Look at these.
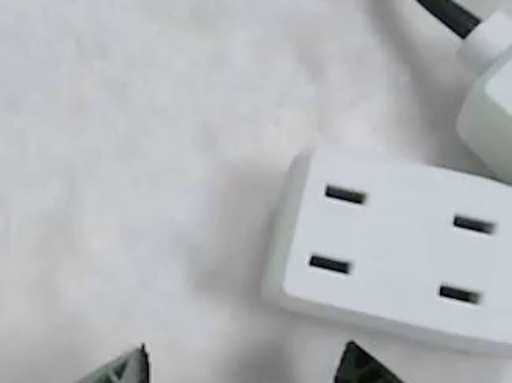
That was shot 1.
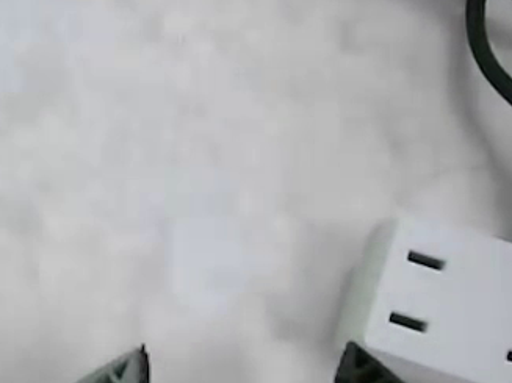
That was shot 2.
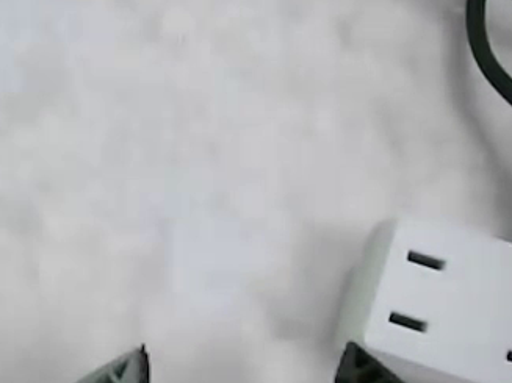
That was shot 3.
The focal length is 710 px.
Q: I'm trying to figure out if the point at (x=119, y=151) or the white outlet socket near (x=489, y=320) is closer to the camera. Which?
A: the white outlet socket near (x=489, y=320)
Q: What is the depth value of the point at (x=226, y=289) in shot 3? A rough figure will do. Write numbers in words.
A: sixteen centimetres
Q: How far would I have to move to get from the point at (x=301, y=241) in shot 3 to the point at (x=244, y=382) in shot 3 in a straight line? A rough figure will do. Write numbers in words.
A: three centimetres
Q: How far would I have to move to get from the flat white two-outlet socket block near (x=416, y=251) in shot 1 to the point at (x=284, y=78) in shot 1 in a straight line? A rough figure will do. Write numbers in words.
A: five centimetres
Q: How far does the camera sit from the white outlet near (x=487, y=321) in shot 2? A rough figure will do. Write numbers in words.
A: thirteen centimetres
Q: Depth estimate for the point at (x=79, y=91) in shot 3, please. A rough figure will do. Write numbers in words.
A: eighteen centimetres
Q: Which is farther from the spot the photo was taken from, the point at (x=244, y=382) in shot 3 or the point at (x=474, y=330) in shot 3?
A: the point at (x=244, y=382) in shot 3
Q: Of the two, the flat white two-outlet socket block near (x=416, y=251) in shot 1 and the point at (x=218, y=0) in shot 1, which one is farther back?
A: the point at (x=218, y=0) in shot 1
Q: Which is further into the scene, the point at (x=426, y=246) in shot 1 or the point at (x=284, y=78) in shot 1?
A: the point at (x=284, y=78) in shot 1
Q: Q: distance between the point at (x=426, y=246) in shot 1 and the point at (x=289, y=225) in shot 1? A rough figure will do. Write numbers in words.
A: two centimetres
